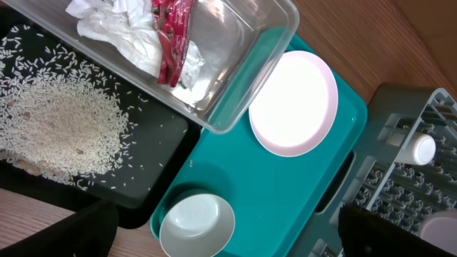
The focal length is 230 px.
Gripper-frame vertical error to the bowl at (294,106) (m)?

The gripper should go 0.077 m down.

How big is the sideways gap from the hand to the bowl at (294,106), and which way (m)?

Roughly 0.119 m right for the bowl at (294,106).

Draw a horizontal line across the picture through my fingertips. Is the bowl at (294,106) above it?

Yes.

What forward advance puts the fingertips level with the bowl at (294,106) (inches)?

Looks like 13.0 in.

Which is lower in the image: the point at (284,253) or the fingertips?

The point at (284,253) is lower in the image.

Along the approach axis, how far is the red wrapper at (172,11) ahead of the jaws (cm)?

Looks like 24.8 cm.

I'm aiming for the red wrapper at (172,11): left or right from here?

Left, I think.

